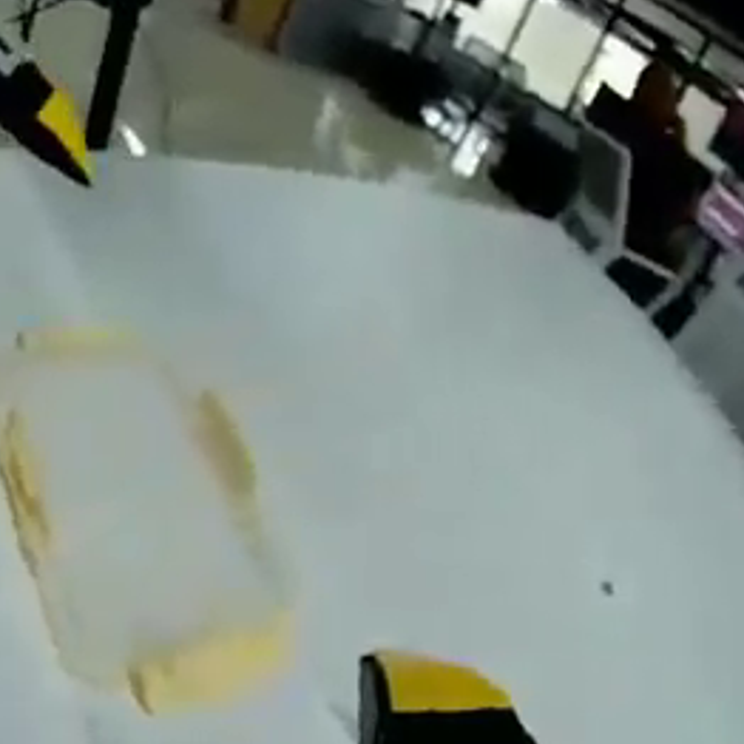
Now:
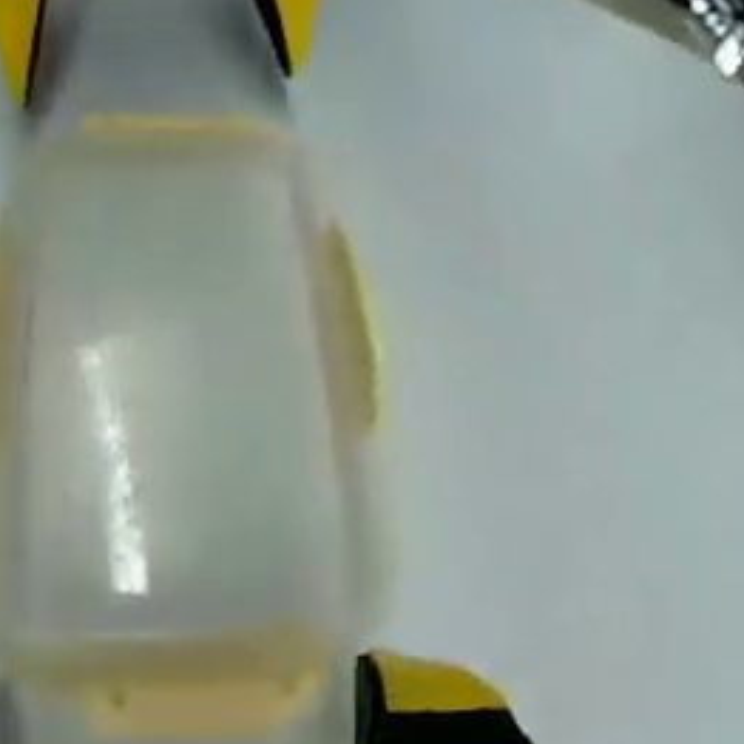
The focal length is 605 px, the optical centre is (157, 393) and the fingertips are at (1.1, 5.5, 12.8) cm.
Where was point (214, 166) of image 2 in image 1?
[105, 361]
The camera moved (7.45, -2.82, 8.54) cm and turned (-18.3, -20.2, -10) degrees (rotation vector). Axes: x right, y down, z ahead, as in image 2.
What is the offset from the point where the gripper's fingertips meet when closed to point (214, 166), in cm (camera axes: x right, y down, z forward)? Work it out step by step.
Same point in image 1: (105, 361)
Lens distortion: small
With the camera's turn undone = (105, 361) rotated by (18.3, 20.2, 10) degrees = (353, 161)
Shift in x = 353 - 214 = 139 px
Pixels from centre = 353 - 157 = 196 px
Depth = (focal length * move right - pixels from centre * move ahead) / shift = (605 * 7.45 - 196 * 8.54) / 139 = (4507.25 - 1673.84) / 139 = 2833.41 / 139 = 20.4 cm
Right of the camera ~ 2.0 cm
Down from the camera ~ -8.1 cm
Offset = (right, down, depth) - fingertips = (2.0, -8.1, 20.4) - (1.1, 5.5, 12.8) = (0.9, -13.6, 7.6) cm
Between the fingers? no
